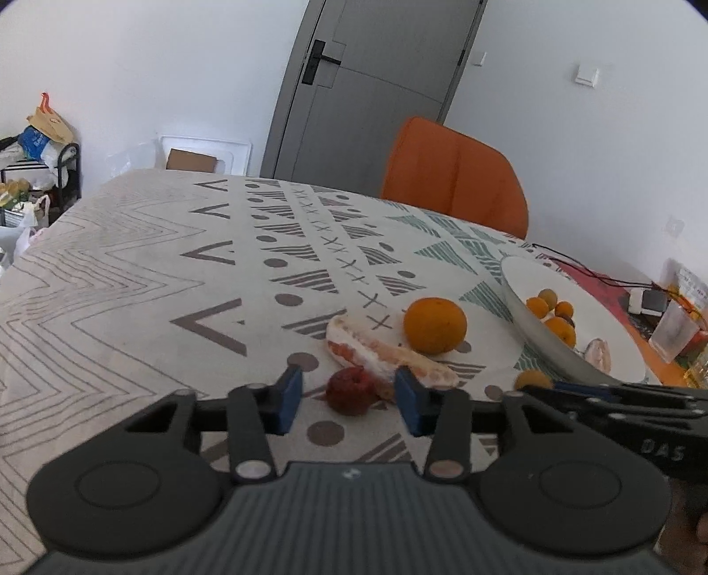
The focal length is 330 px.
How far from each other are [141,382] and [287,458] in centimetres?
7.8

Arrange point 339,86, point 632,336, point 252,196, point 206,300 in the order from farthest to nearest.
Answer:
point 339,86 → point 632,336 → point 252,196 → point 206,300

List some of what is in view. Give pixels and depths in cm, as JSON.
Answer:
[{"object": "small red fruit", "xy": [349, 390], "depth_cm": 15.2}, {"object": "tabletop", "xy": [132, 282], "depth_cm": 18.0}]

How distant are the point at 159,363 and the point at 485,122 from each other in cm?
158.3

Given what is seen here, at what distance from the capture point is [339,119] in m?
1.438

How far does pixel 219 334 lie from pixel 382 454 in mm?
106

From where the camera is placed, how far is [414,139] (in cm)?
67.6

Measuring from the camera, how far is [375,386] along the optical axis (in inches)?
6.41

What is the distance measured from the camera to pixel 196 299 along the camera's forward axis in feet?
0.613

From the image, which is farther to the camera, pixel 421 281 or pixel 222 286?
pixel 421 281

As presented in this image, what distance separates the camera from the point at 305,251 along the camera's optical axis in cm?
27.8

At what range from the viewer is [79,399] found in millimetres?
107

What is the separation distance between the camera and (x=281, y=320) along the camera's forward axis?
0.638ft

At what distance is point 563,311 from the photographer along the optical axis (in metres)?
0.311

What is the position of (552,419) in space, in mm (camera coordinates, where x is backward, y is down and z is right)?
(-76, 35, 57)

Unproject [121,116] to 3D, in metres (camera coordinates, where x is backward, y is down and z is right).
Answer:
(-1.089, -0.838, -1.072)

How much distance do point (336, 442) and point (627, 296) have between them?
0.858m

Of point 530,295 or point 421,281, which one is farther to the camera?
point 530,295
